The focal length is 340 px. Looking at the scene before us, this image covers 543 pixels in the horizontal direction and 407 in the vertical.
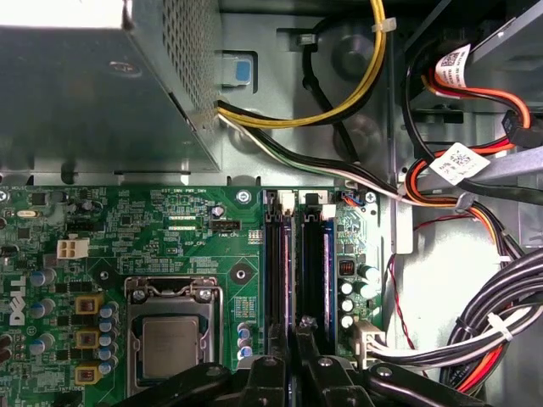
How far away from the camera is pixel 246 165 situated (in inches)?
7.93

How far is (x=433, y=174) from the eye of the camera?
0.526 ft

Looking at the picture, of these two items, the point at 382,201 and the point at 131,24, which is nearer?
the point at 131,24

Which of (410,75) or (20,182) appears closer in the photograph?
(410,75)

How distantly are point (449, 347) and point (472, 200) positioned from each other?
7.1 centimetres

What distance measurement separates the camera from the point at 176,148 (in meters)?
0.133

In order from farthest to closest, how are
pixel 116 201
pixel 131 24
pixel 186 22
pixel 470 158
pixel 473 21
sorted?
pixel 116 201
pixel 473 21
pixel 470 158
pixel 186 22
pixel 131 24

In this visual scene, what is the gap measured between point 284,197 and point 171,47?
0.110m

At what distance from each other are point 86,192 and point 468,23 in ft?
0.671

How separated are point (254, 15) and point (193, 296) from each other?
0.172m

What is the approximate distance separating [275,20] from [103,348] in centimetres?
21.4

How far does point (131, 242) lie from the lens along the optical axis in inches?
7.33

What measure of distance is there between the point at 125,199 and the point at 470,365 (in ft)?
0.617

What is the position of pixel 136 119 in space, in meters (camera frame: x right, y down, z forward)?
(-0.038, -0.025, 0.094)

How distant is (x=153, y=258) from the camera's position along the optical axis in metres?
0.186

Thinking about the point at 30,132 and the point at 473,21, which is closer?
the point at 30,132

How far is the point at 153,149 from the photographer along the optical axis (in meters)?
0.135

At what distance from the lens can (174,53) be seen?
0.078 m

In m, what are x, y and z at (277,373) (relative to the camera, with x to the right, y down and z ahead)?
(0.002, 0.046, 0.093)

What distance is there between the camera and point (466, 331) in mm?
150

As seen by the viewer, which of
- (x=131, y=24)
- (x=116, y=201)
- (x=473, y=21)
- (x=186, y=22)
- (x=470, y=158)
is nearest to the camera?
(x=131, y=24)

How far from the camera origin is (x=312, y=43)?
0.203m

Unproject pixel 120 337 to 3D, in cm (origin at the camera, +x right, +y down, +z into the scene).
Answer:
(-8.1, 7.0, 18.0)
